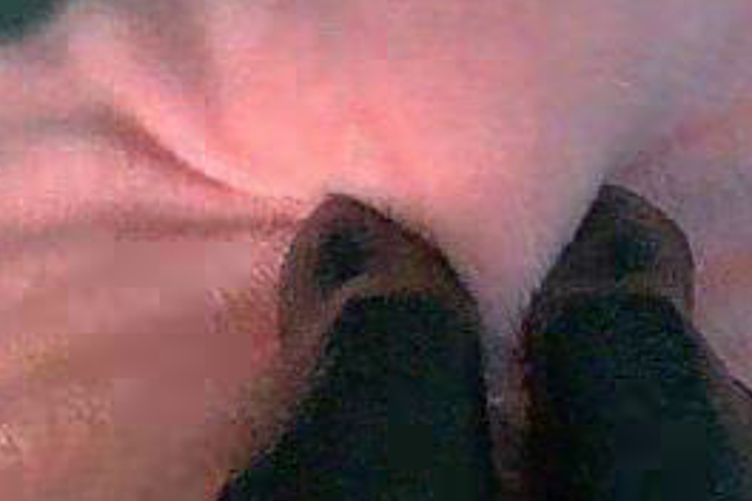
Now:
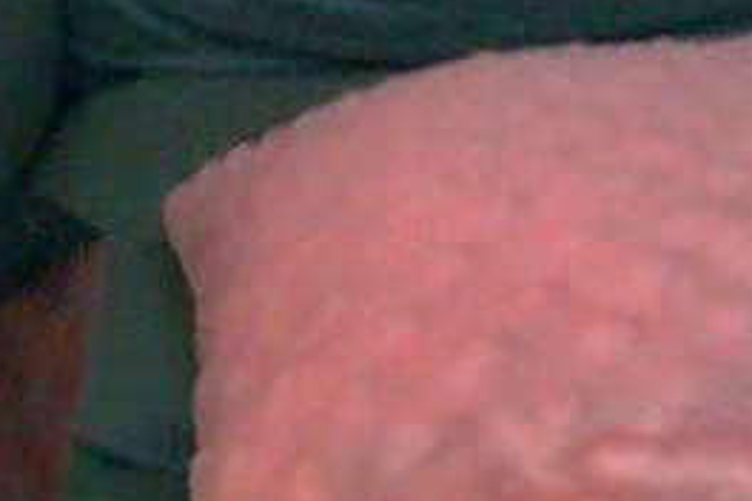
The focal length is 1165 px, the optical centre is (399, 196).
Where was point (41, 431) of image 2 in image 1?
on the gripper
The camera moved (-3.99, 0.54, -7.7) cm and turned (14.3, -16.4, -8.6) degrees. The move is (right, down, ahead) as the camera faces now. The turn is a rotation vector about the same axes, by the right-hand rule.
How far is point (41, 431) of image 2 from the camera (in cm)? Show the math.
In image 1: it moves with the camera, so can't triangulate
Depth by eye: about 8.7 cm
